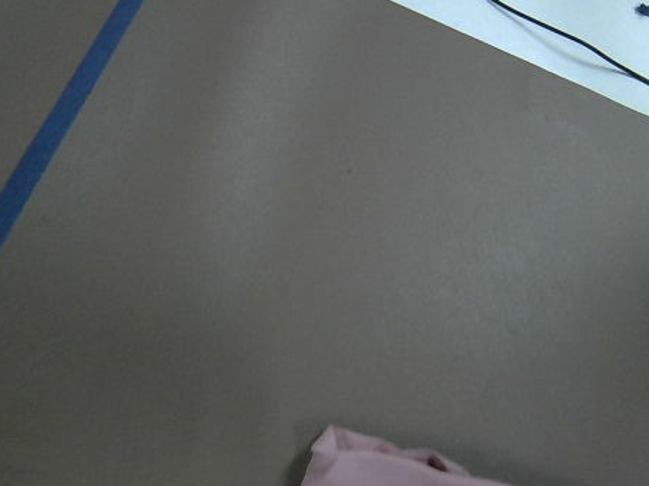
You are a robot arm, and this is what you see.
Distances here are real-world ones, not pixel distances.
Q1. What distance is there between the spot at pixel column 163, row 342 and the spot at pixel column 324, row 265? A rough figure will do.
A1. 7 centimetres.

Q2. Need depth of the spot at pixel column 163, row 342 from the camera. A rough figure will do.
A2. 26 centimetres.

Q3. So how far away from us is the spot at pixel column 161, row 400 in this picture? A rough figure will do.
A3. 25 centimetres.

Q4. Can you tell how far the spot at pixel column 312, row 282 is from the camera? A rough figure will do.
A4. 28 centimetres.

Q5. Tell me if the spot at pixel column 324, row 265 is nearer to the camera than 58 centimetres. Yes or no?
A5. Yes.

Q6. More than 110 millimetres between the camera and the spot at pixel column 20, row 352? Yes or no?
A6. Yes.

